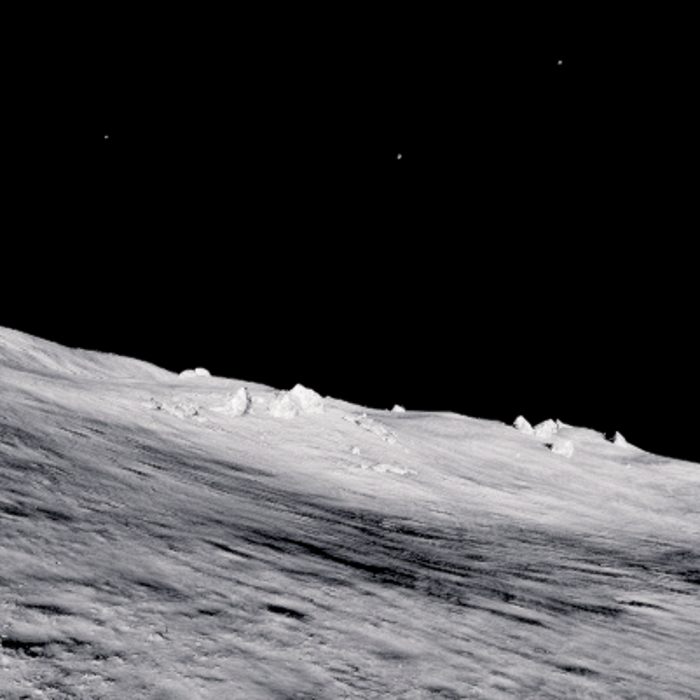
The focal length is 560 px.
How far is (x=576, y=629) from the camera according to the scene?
13044 millimetres

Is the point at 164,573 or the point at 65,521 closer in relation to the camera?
the point at 164,573

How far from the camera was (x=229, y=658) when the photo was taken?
7.47 meters

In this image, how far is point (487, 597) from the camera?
14.2 m

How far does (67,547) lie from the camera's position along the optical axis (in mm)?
10409

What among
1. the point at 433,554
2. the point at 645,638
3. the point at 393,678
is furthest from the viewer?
the point at 433,554

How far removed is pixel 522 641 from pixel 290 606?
202 inches

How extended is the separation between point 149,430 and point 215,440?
14.7ft

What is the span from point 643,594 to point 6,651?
2061cm

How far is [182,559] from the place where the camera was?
11287 millimetres

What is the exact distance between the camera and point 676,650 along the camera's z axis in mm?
12951

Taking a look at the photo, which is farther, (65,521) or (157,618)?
(65,521)

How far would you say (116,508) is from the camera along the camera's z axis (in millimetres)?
13999

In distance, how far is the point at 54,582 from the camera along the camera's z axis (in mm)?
8723

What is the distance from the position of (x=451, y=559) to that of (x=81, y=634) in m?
14.3

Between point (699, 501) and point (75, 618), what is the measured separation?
251ft

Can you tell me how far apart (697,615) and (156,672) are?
1870 centimetres

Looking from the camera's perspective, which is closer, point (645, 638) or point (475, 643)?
point (475, 643)

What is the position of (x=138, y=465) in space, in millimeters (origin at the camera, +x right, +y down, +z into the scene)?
(-8139, 4675, 22181)

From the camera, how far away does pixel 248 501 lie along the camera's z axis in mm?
20514

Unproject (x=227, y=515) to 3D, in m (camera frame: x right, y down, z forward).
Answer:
(-3.64, 5.13, 16.78)

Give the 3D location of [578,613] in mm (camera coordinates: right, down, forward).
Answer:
(6577, 7628, 14758)

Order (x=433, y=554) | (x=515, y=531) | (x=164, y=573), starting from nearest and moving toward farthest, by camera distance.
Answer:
(x=164, y=573)
(x=433, y=554)
(x=515, y=531)
